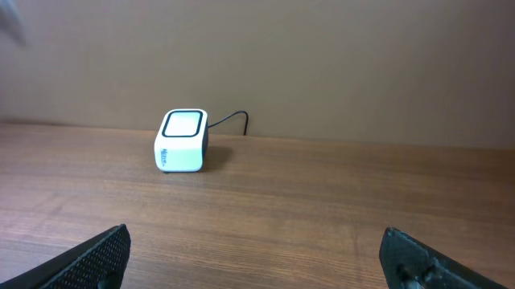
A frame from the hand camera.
**Question:** Please report the distance between the fingertips and the white scanner box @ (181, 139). Round it.
**Answer:** ~41 cm

